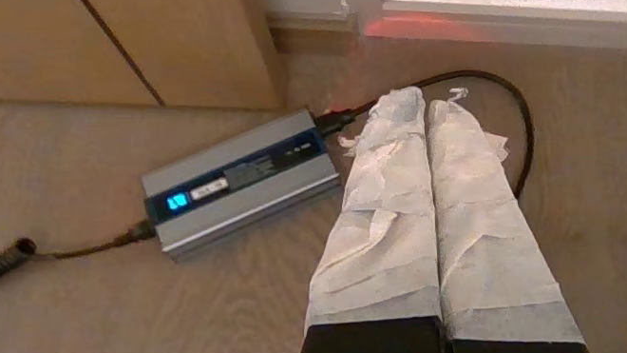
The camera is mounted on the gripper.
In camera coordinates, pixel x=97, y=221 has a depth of 77 centimetres.
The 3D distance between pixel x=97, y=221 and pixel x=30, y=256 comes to 8 centimetres.
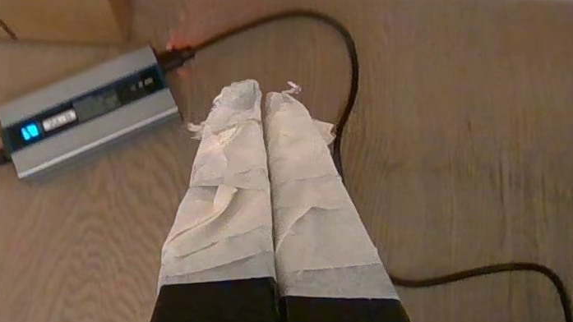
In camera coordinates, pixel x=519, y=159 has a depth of 73 centimetres.
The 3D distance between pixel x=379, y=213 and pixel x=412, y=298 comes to 10 centimetres.
